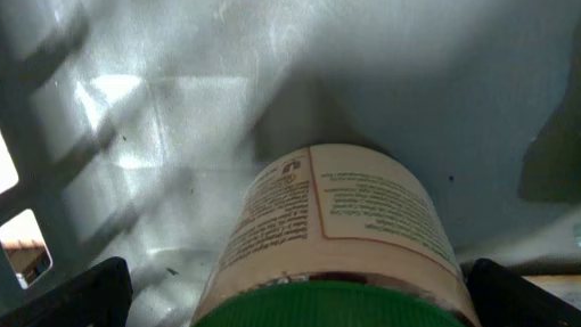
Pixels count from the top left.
Guess how far the surface at (42, 76) is from the lens.
In this image, the depth of the surface at (42, 76) is roughly 12 cm.
The surface at (91, 303) vs the surface at (251, 160), which is nearer the lens?
The nearer to the camera, of the surface at (91, 303) and the surface at (251, 160), is the surface at (91, 303).
what depth is the surface at (307, 245) at
The camera sees the surface at (307, 245) at a depth of 7 cm.
